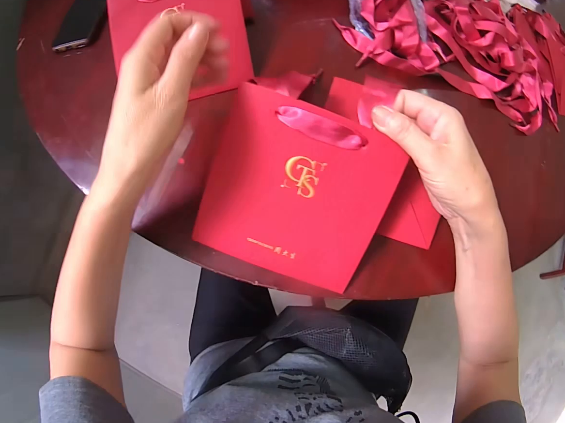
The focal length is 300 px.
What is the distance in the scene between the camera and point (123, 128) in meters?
0.15

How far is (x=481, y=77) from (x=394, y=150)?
0.24 meters

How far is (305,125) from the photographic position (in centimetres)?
20.4

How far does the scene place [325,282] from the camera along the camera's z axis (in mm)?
252

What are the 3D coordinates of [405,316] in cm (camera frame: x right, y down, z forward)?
(25.3, 22.6, 56.6)

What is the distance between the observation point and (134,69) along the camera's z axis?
0.486ft

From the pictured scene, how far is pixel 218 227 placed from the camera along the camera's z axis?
0.24 meters

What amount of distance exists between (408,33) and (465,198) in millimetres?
213

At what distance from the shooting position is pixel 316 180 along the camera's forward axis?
0.731 feet

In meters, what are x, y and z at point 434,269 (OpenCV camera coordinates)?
(0.156, 0.063, 0.277)

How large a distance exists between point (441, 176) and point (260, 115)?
13.4 cm

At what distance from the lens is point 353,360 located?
37.7 centimetres

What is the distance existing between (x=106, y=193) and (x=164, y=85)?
75mm

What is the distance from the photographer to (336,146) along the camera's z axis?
209 millimetres

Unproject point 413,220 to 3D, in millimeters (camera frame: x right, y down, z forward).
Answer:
(122, 10, 261)

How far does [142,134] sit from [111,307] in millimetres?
178

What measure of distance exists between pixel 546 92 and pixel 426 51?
0.836ft

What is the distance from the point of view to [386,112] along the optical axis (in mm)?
196
